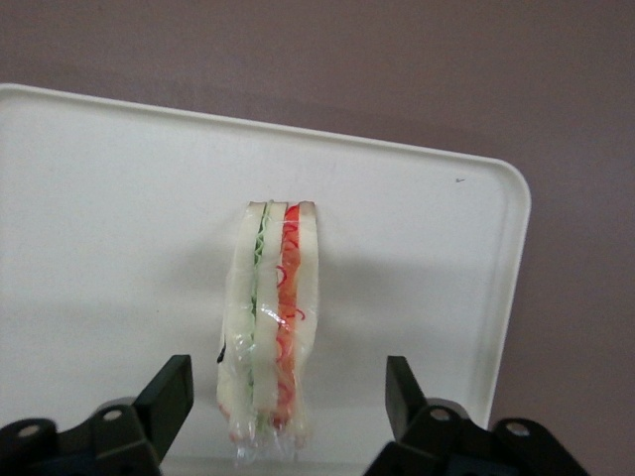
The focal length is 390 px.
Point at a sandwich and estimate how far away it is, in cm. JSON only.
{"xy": [270, 328], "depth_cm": 19.9}
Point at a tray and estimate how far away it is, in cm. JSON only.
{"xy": [110, 208], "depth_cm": 25.3}
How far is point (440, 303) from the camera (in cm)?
28.9
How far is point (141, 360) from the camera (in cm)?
26.8
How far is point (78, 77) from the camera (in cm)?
24.1
